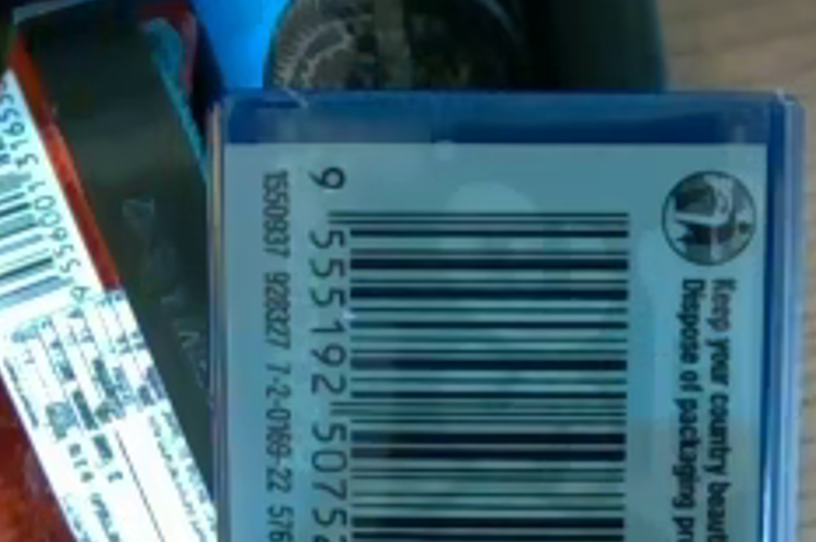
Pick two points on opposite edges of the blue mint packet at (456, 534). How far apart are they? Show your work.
Physical span: about 3.9 cm
Edge pixels: (222, 540), (796, 526)
Span in pixels = sqrt((796 - 222)^2 + (540 - 526)^2) = 574 px
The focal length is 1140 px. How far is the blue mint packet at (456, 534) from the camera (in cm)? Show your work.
Depth = focal length * physical span / span in pixels = 1140 * 3.9 / 574 = 7.7 cm
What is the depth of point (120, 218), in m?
0.128
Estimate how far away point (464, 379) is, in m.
0.076
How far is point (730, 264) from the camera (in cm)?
7.5
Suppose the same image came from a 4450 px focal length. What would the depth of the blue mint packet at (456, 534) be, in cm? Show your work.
Depth = focal length * physical span / span in pixels = 4450 * 3.9 / 574 = 30.2 cm
